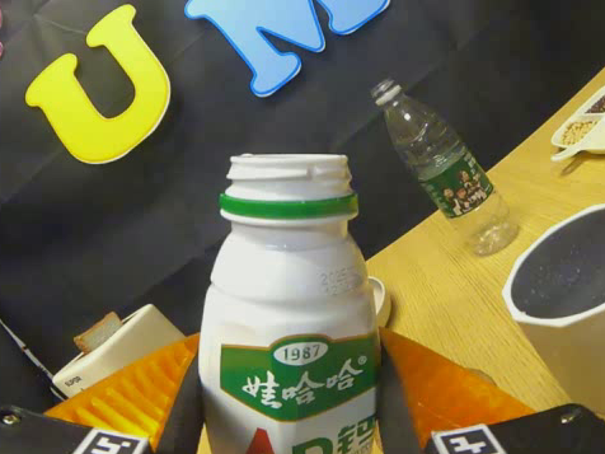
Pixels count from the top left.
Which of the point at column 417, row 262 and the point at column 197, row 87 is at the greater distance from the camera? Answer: The point at column 197, row 87.
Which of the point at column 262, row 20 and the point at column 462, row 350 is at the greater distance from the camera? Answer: The point at column 262, row 20.
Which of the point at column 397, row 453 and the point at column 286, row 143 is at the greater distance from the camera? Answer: The point at column 286, row 143.
